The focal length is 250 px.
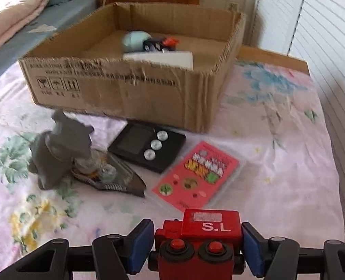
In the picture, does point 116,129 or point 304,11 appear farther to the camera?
point 304,11

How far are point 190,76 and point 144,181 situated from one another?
0.343 feet

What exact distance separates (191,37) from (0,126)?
34.5cm

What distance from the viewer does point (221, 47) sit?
1.333ft

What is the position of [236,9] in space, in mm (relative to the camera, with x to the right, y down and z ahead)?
(370, -806, 1378)

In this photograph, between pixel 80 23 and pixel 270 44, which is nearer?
pixel 80 23

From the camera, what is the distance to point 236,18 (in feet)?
1.281

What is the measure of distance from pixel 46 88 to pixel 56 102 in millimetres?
23

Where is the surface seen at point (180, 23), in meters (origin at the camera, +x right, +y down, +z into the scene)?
(0.010, -0.213, 0.430)

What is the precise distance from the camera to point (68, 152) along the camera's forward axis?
7.97 inches

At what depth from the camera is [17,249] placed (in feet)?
0.603

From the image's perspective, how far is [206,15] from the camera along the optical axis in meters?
0.406

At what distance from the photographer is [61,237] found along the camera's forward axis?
195mm

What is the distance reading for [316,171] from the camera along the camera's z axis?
0.761 ft

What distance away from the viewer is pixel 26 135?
0.283m

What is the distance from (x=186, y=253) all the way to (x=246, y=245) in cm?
2.8
